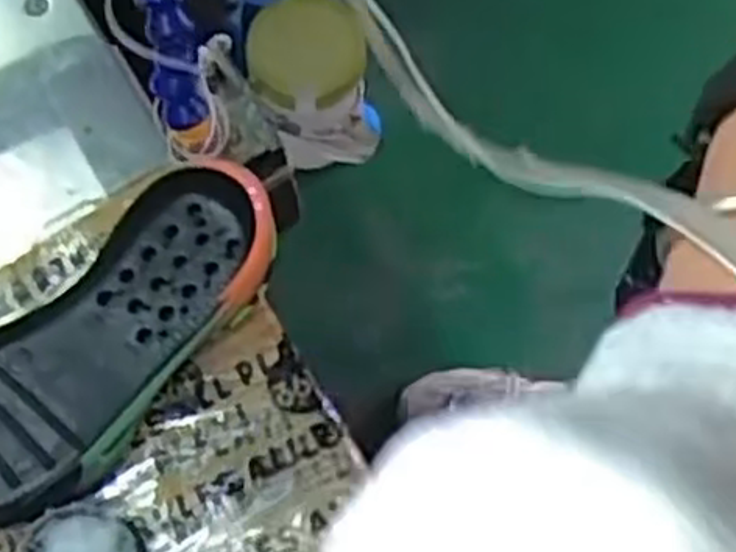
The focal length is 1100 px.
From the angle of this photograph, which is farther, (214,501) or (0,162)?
(0,162)

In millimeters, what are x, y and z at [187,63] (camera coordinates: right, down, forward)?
(-97, -115, 592)

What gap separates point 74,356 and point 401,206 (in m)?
0.820

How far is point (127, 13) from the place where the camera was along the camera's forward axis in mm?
560

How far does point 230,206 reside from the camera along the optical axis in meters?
0.598

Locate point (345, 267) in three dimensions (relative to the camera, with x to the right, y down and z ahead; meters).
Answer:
(-0.029, -0.011, 1.417)

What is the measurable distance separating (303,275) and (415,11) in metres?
0.525

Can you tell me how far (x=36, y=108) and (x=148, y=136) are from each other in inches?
2.82

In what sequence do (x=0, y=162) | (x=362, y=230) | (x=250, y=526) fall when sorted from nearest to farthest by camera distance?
1. (x=250, y=526)
2. (x=0, y=162)
3. (x=362, y=230)

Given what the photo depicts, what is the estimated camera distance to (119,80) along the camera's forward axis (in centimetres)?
65.1

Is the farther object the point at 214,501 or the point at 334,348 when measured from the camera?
the point at 334,348

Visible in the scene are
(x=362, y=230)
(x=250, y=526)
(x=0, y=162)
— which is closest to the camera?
(x=250, y=526)

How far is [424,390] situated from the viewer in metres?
1.283

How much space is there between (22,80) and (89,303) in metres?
0.163

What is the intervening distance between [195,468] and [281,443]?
4.7cm

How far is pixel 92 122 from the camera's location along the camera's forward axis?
0.648m

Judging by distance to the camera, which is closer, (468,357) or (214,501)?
(214,501)

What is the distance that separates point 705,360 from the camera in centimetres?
23.4

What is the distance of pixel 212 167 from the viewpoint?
22.68 inches

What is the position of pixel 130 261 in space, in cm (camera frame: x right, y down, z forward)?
(-13.0, -0.8, 59.7)

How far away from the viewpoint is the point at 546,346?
1.462m

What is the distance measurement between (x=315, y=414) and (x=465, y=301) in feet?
2.830

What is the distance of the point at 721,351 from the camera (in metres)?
0.235
